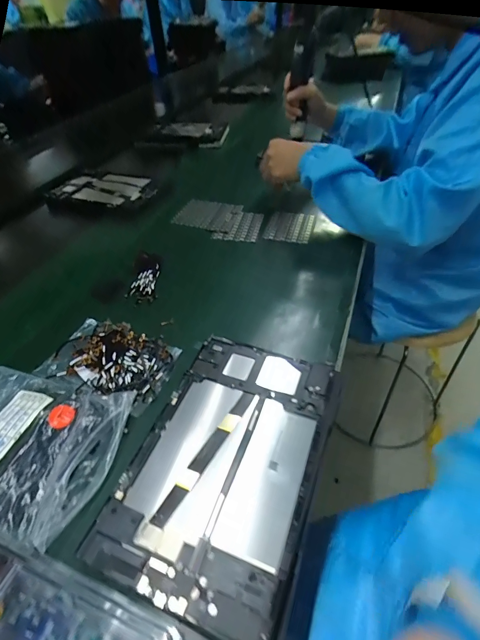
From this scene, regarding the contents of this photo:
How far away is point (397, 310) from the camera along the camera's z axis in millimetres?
754

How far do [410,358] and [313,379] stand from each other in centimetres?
108.0

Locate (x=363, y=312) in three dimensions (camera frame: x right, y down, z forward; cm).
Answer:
(26.6, -1.6, 75.5)

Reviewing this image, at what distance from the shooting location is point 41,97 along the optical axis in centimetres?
138.1

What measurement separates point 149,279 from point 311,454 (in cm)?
34.5

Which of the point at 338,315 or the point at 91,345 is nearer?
the point at 91,345

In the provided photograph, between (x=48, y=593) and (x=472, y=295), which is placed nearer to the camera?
(x=48, y=593)

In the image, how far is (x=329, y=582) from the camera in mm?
360

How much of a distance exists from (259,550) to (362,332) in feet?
1.951

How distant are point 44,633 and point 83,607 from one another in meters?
0.026

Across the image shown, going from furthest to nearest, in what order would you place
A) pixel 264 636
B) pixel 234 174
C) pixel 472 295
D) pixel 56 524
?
pixel 234 174 > pixel 472 295 > pixel 56 524 > pixel 264 636

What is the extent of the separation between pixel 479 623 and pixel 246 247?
49.7 centimetres

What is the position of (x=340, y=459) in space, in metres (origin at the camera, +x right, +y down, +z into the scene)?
(0.304, 0.423, 1.065)

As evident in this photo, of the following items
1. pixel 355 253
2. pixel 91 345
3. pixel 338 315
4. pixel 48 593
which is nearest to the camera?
pixel 48 593

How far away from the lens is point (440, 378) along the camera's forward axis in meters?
1.243

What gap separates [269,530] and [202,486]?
0.062 metres

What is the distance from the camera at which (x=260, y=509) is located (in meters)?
0.278

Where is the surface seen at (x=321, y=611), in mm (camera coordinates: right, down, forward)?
(79, 282, 340)

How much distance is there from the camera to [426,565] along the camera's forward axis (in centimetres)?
23.1

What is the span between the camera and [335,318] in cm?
47.8

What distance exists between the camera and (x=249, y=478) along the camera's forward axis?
294mm

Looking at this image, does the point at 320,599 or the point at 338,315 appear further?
the point at 338,315

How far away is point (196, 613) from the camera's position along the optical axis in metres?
0.232
